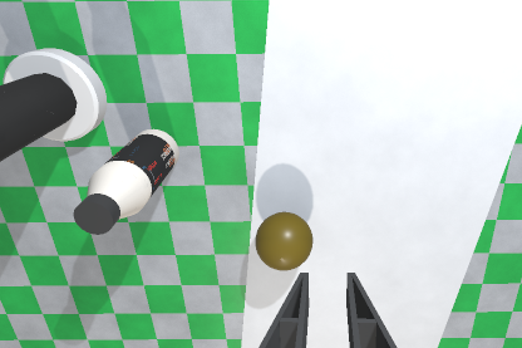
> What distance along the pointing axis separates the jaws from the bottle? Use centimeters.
About 18.9 centimetres
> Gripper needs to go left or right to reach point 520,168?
Right
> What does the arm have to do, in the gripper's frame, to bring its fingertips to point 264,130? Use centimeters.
Left: 6.7 centimetres, then up: 0.2 centimetres, then forward: 29.0 centimetres
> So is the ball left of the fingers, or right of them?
Left
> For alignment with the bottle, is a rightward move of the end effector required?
No
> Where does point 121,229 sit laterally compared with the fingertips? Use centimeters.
Left: 24.5 centimetres
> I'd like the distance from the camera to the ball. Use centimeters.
About 40.6 centimetres
